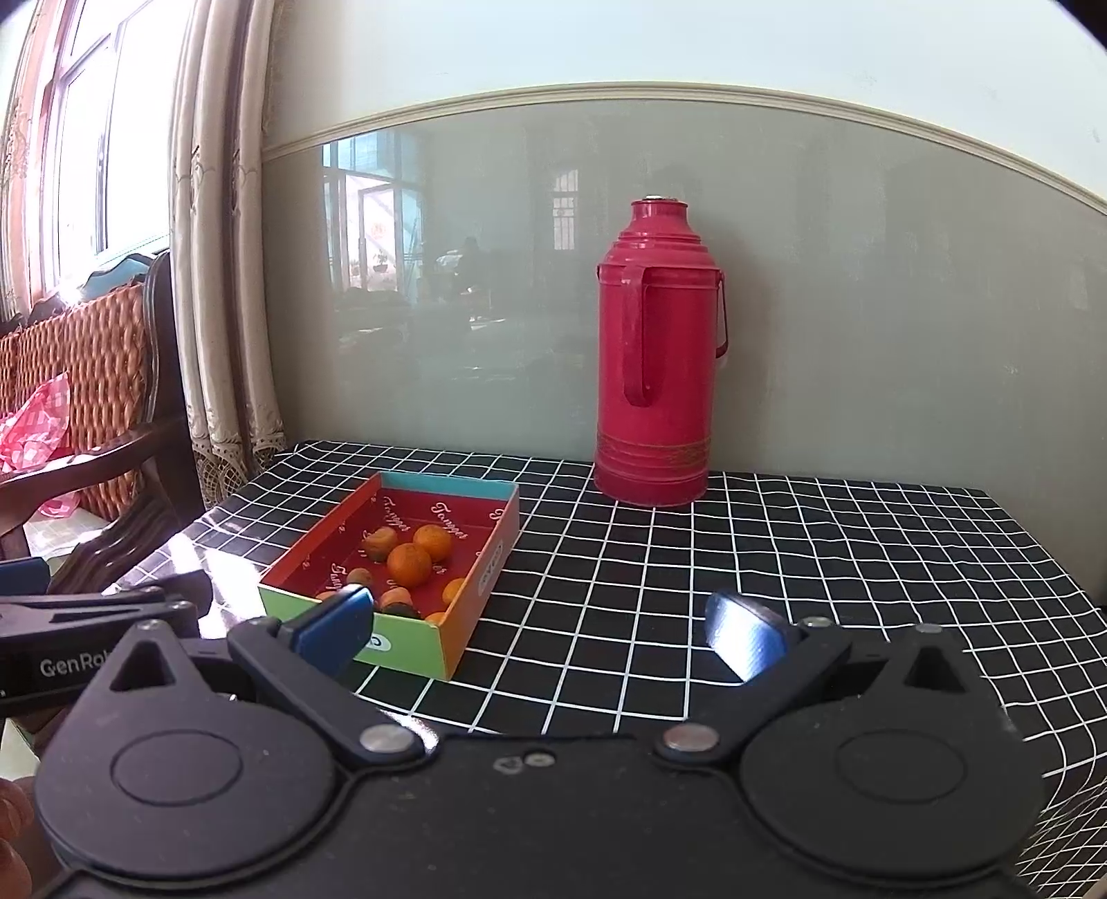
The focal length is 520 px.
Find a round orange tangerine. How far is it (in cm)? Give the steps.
Pixel: (409, 563)
Edge pixels: (393, 548), (426, 581)
Apparent size = sqrt((426 - 393)**2 + (581 - 548)**2) = 47 px
True size ~ 4.1 cm
Depth = focal length * true size / apparent size = 520 * 4.1 / 47 = 45.4 cm
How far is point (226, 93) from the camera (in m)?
0.550
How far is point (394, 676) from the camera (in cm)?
35.3
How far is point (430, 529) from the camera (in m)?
0.493
